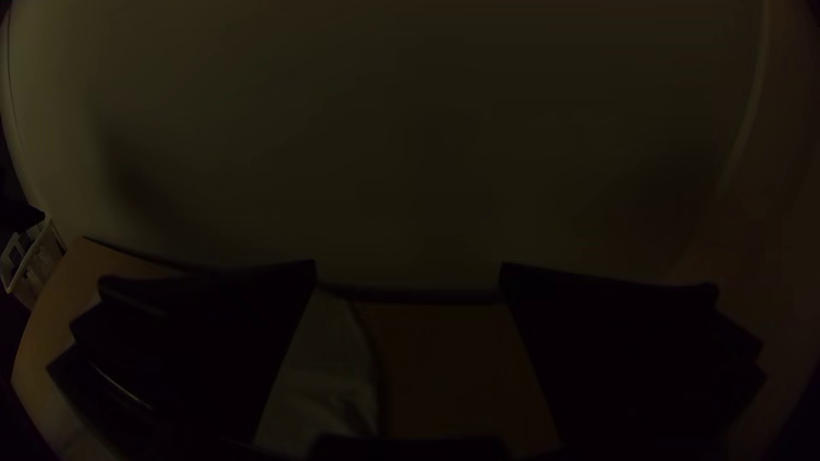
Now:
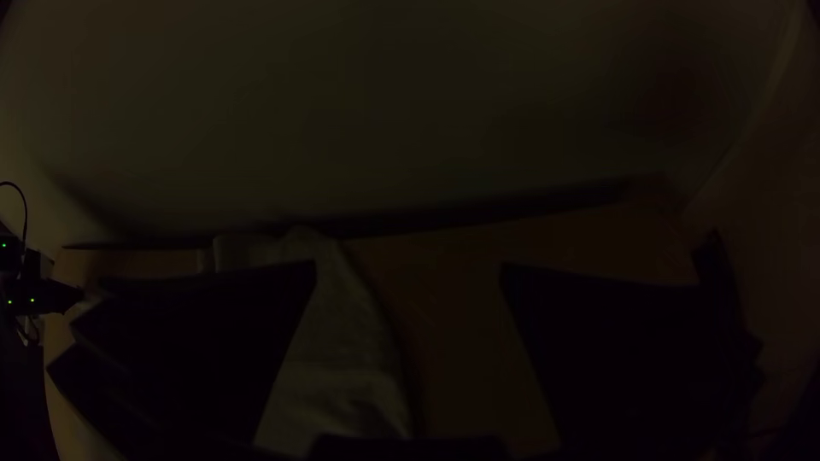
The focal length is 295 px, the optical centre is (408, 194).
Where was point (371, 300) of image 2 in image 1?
[365, 339]
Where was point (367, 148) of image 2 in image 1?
[380, 246]
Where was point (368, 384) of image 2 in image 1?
[354, 389]
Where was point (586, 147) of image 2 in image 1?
[524, 261]
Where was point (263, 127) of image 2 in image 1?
[321, 219]
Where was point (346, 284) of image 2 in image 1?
[350, 327]
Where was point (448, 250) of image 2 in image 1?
[420, 317]
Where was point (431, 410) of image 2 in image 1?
[393, 413]
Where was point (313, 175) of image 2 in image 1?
[342, 255]
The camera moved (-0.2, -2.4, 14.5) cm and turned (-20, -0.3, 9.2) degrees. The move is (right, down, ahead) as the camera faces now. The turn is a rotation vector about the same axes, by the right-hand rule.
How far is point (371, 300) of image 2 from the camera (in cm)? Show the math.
In image 1: (365, 339)
Lens distortion: too large to triangulate
Depth by eye ~ 22.6 cm
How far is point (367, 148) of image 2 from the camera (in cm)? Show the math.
In image 1: (380, 246)
Lens distortion: small
Without the rotation = (380, 246) rotated by (20, 0.3, -9.2) degrees = (382, 146)
Shift in x = 382 - 367 = 15 px
Pixels from centre = 382 - 408 = -26 px
Depth = (focal length * move right - pixels from centre * move ahead) / shift = (295 * (-0.2) - (-26) * 14.5) / 15 = (-59 - (-377)) / 15 = 318 / 15 = 21.2 cm
